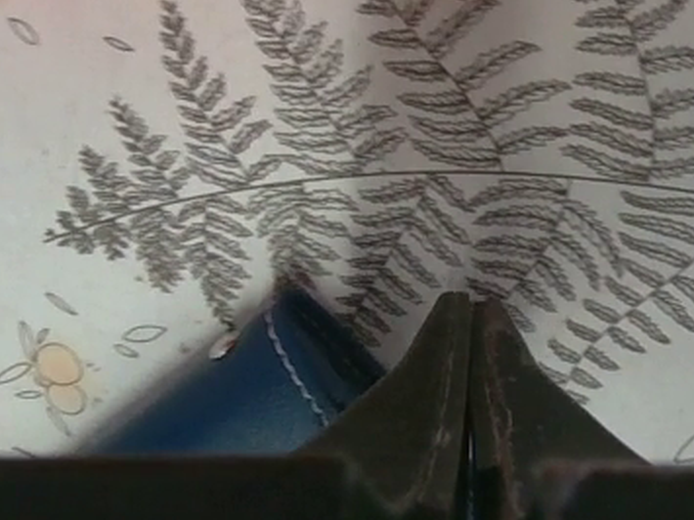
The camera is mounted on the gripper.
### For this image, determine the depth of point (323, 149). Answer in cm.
approx. 15.0 cm

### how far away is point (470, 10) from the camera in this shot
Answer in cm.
approx. 13.3 cm

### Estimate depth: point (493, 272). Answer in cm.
approx. 14.8 cm

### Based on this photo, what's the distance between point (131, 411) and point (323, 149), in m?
approx. 0.072 m

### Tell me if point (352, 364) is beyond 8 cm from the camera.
yes

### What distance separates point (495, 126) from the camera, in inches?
approx. 5.5 in

